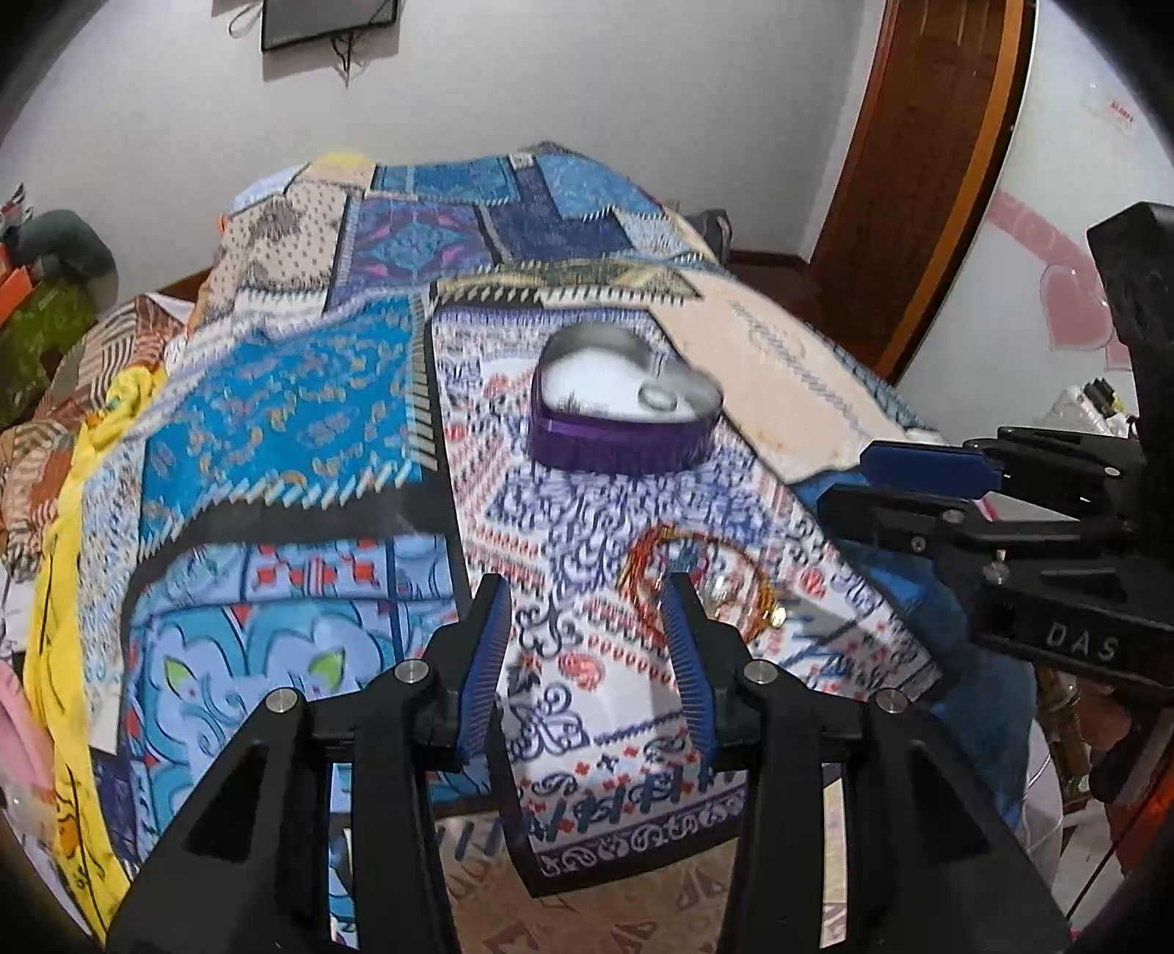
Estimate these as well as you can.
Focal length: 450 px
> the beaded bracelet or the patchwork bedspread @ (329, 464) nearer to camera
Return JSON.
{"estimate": "beaded bracelet"}
